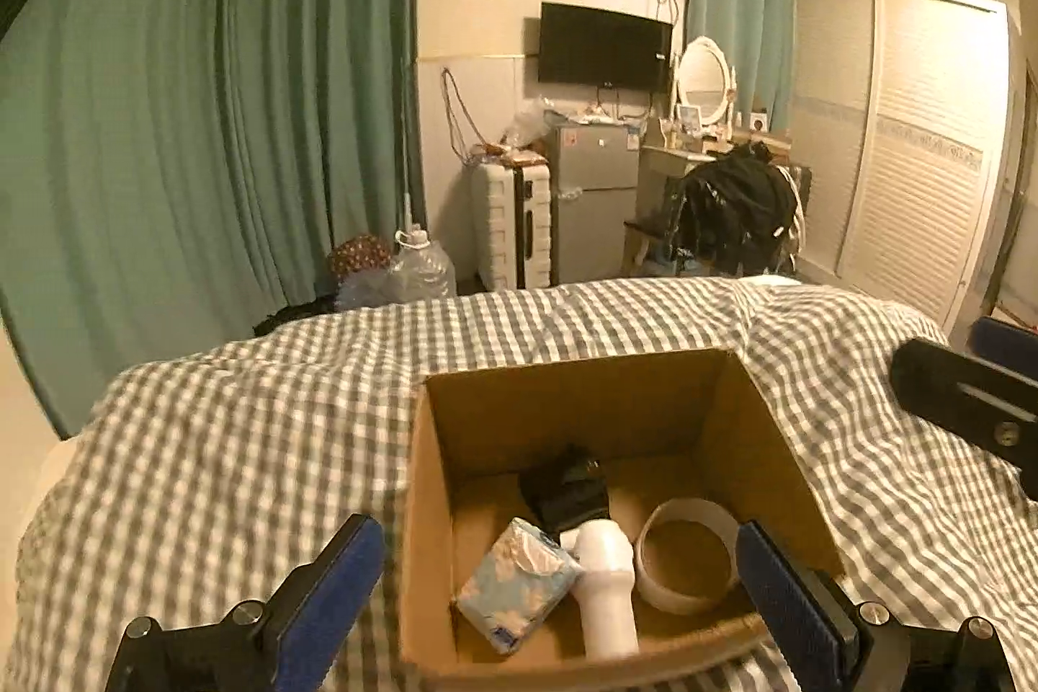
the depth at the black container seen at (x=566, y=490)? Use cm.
29.3 cm
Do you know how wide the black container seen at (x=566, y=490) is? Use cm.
5.6 cm
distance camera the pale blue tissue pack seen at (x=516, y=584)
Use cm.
24.5 cm
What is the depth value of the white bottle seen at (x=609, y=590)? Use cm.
25.4 cm
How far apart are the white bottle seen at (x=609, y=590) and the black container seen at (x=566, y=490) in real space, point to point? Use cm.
7.3 cm
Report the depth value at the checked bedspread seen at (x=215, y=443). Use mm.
265 mm
